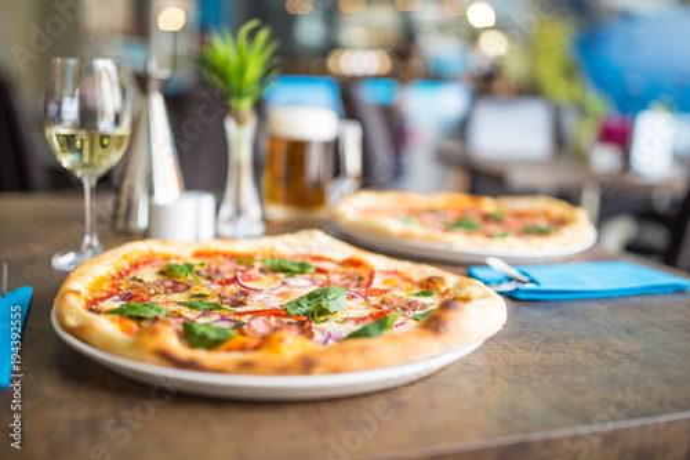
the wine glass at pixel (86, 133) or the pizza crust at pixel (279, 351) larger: pizza crust
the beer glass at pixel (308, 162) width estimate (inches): 4.7
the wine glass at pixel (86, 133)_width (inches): 2.8
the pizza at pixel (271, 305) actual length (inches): 13.1
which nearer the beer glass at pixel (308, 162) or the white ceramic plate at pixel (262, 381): white ceramic plate
